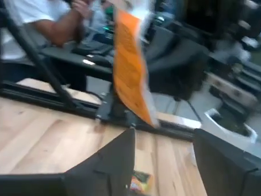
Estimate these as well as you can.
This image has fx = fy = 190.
Operator: Report fingertip-to-held sachet seen at 130,68 range.
Robot: 2.3 inches
